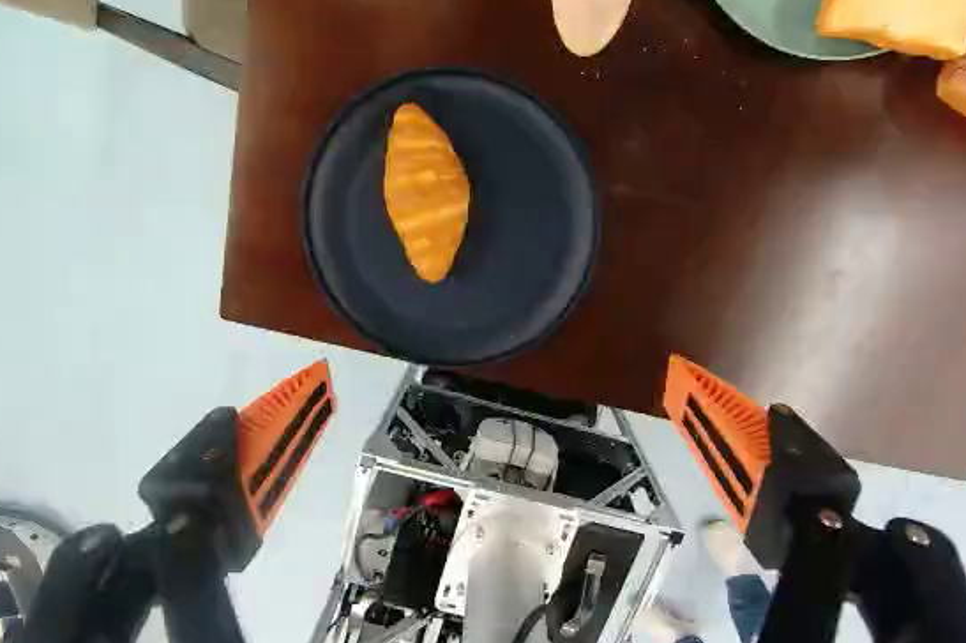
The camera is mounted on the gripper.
I'm wondering whether the dark plate at (530, 267) is less wide than 50 cm.
[A] Yes
[B] No
A
Let's figure out how wide the croissant at (426, 195) is.
[A] 7 cm
[B] 12 cm
A
How long do you think the croissant at (426, 195) is?
[A] 6 cm
[B] 13 cm
B
What is the Euclidean distance between the dark plate at (530, 267) and the croissant at (426, 195)?
[A] 7 cm
[B] 12 cm
B
Who's farther from the camera here, the croissant at (426, 195) or the dark plate at (530, 267)?
[A] the croissant
[B] the dark plate
B
